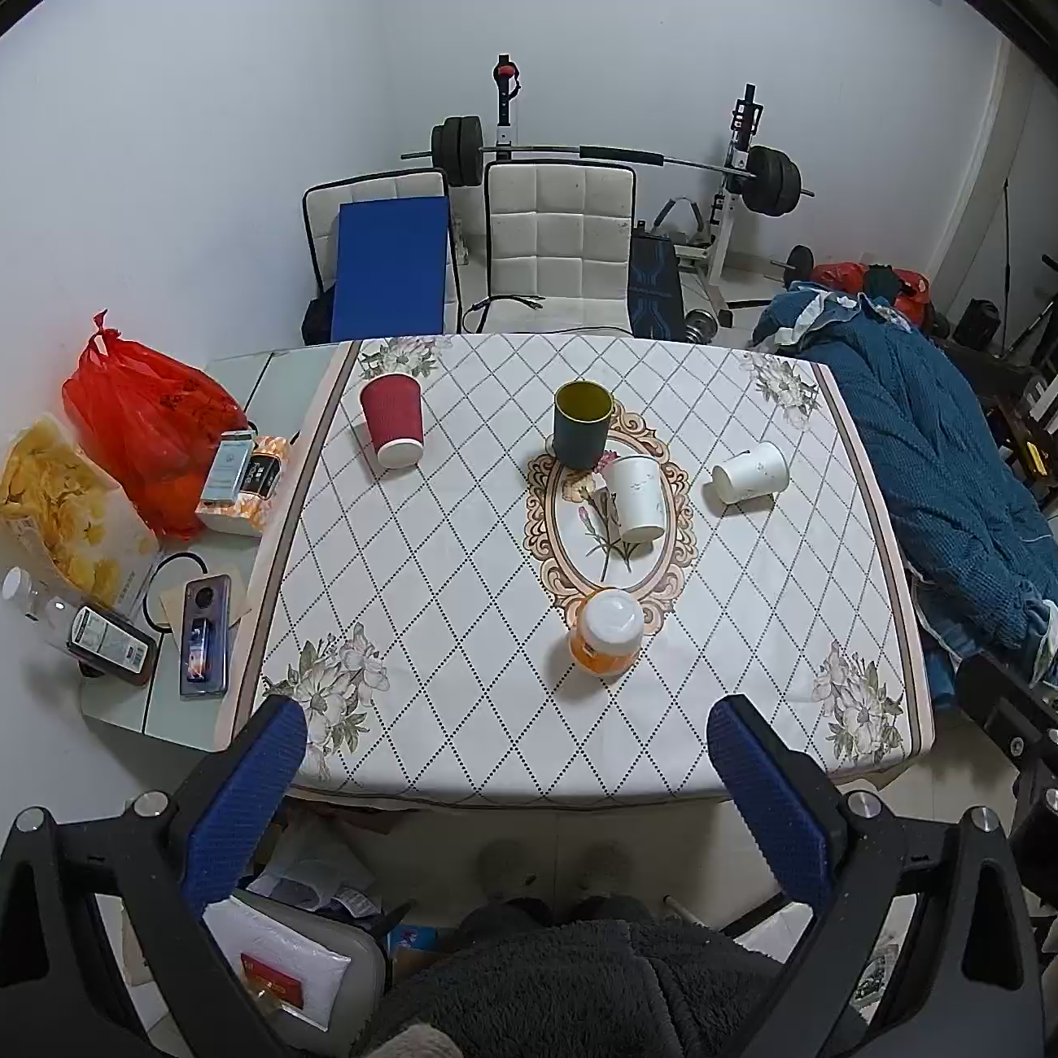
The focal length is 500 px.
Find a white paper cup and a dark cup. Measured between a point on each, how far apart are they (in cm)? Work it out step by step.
White paper cup: at (637, 499), depth ≈ 56.9 cm
Dark cup: at (583, 424), depth ≈ 56.7 cm
Gap in the image plane ≈ 10.8 cm
Depth gap = 56.9 - 56.7 = 0.2 cm
Straight-line distance = √(gap in the image plane² + depth gap²) = √(10.8² + 0.2²) = 10.8 cm
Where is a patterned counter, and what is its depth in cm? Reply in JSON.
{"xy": [469, 570], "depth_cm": 59.9}
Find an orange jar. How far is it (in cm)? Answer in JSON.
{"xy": [605, 633], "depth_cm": 46.2}
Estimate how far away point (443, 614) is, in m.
0.57
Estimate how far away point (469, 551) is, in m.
0.61
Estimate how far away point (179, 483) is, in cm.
59.7
